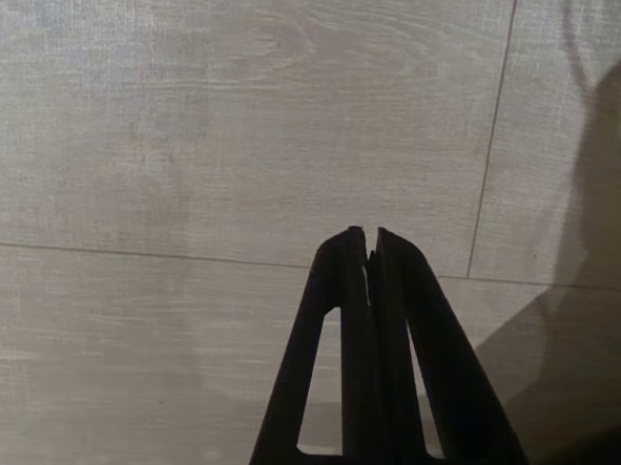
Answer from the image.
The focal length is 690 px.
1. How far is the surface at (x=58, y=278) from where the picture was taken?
0.466 m.
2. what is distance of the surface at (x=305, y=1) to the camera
0.408 m.
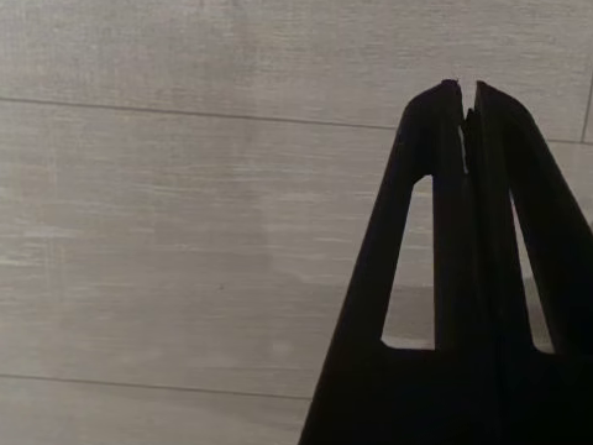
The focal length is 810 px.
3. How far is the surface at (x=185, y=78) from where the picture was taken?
0.457 m.
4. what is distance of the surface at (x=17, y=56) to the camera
0.466 m.
